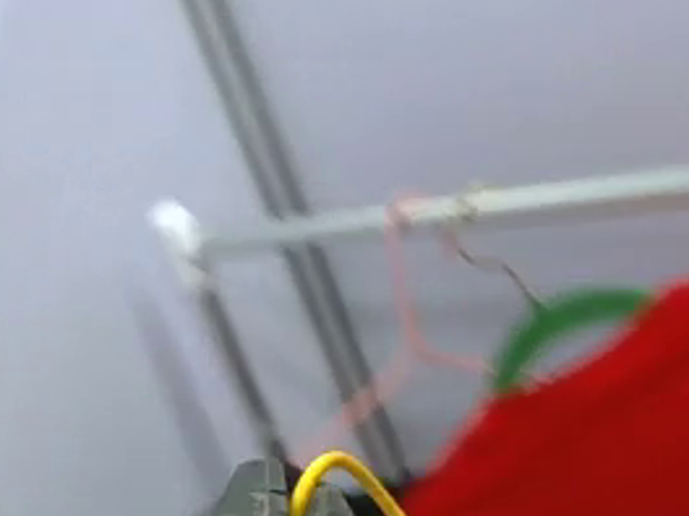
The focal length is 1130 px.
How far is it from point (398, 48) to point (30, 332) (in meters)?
0.346

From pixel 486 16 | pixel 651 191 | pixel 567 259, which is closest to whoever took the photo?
pixel 651 191

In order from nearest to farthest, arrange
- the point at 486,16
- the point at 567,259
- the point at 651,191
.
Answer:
the point at 651,191 → the point at 486,16 → the point at 567,259

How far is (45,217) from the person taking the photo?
2.684 ft

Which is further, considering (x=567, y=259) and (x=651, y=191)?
(x=567, y=259)

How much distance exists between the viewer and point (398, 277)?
38.18 inches

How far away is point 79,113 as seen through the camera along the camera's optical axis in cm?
85.5

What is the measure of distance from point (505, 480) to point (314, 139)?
0.359 meters

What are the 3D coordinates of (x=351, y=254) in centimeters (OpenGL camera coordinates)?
(0.5, 0.2, -101.0)

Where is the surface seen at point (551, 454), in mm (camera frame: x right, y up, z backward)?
(131, -126, -712)

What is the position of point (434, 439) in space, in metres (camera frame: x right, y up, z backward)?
(0.084, -0.172, -1.059)

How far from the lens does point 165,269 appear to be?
35.65 inches

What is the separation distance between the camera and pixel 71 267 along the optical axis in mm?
833

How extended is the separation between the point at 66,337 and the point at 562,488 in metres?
0.370

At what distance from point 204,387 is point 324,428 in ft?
0.514

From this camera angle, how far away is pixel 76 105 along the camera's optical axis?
85.3 centimetres

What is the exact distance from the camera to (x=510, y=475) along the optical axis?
719 millimetres

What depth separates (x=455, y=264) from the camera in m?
0.951

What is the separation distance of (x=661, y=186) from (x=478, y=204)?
11.2 cm

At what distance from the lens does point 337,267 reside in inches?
40.32

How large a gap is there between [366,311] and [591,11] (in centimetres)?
35.9
